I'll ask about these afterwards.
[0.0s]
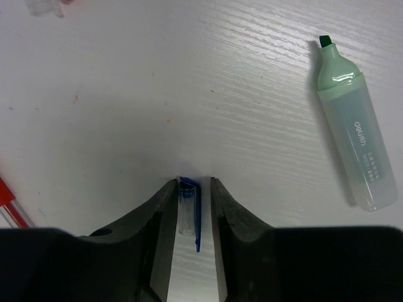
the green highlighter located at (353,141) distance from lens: 5.4 inches
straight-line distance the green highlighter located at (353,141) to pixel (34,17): 7.2 inches
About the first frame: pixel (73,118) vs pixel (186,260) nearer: Pixel (73,118)
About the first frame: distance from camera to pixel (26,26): 5.0 inches
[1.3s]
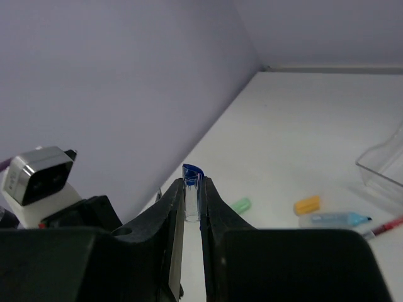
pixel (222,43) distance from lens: 28.6 inches
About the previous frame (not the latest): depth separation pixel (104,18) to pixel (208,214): 1.1 inches
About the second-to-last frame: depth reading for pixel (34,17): 5.0 inches
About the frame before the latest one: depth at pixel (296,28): 5.2 inches
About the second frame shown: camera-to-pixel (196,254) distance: 19.8 inches
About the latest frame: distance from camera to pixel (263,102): 27.3 inches
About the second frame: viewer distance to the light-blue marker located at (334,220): 15.3 inches
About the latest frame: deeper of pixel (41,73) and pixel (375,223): Pixel (41,73)
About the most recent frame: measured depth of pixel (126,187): 26.7 inches
